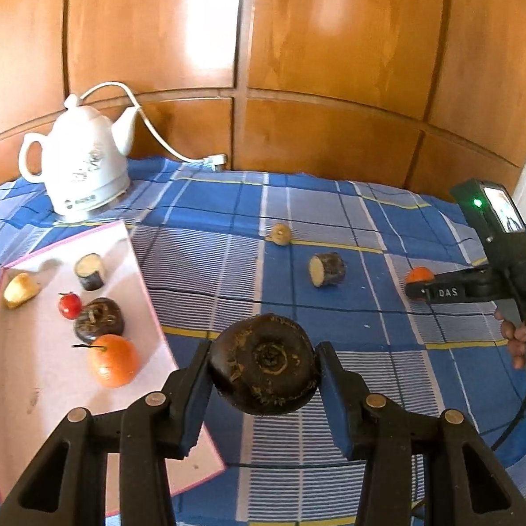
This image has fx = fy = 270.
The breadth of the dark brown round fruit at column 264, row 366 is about 40mm.
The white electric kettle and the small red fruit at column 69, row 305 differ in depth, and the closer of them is the small red fruit.
